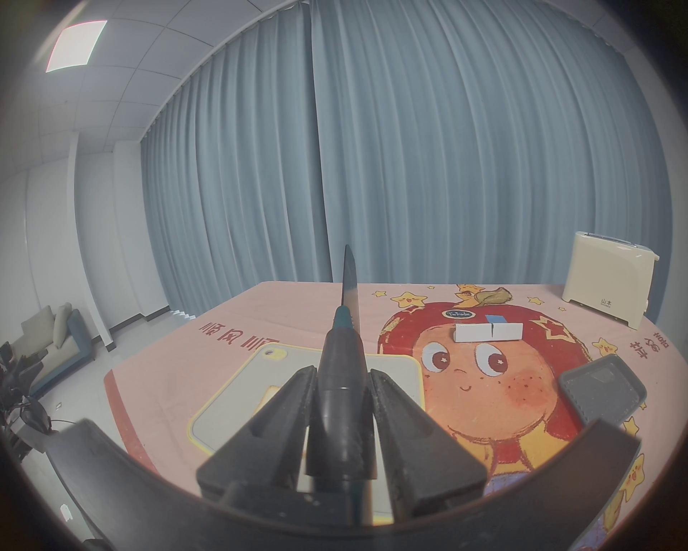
Farther one, the board at <236, 410> or the knife at <345, 344>?
board

Verify: the point at <373, 118> has smaller depth from the camera than the point at <209, 296>. Answer yes or no.
yes

Please determine whether the point at <262, 169> is closer to the camera than the point at <436, 199>. Answer yes or no.
no

If I'm looking through this camera, how far away is the point at <362, 303>? Measure in centimeters.
42.8

depth of the point at <430, 168>
Measure in centimeters.
77.6

